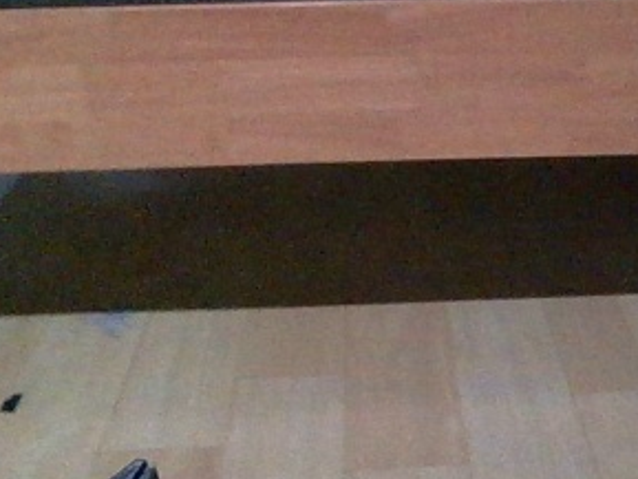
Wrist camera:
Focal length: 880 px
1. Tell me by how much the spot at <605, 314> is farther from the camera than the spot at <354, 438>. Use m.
around 0.151 m
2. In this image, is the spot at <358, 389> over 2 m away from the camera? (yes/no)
no
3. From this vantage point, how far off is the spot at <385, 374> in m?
around 1.023 m
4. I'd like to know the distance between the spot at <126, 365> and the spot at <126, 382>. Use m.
around 0.035 m
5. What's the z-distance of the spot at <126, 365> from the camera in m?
around 1.073 m
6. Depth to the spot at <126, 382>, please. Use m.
around 1.043 m
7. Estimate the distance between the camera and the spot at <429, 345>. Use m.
around 1.062 m
